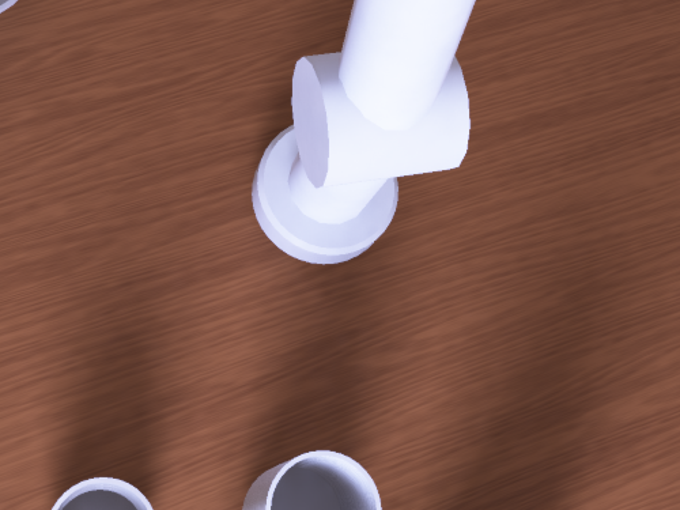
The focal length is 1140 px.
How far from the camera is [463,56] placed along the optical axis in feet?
3.064

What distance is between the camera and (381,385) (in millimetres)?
849

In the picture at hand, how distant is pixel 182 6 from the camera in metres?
0.890

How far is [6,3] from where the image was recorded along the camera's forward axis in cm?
81.2

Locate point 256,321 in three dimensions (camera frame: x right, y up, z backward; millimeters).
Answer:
(-62, -49, -840)

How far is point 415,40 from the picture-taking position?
1.979 ft

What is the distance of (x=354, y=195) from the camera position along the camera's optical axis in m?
0.770

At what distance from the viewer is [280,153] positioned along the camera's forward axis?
33.07 inches

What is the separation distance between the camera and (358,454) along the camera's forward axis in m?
0.832

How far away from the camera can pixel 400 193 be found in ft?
2.924
